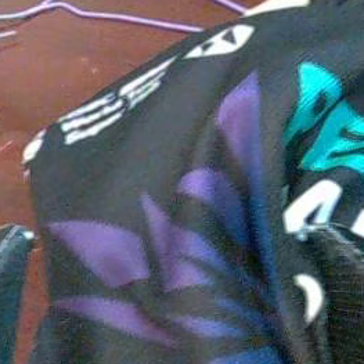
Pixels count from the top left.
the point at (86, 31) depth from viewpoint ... 0.489 m
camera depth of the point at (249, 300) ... 0.104 m
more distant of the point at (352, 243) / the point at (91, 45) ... the point at (91, 45)
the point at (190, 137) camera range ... 0.135 m
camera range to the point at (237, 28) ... 0.174 m
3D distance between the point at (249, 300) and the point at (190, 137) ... 0.046 m
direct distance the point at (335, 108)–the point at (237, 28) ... 0.059 m
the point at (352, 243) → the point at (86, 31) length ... 0.432 m
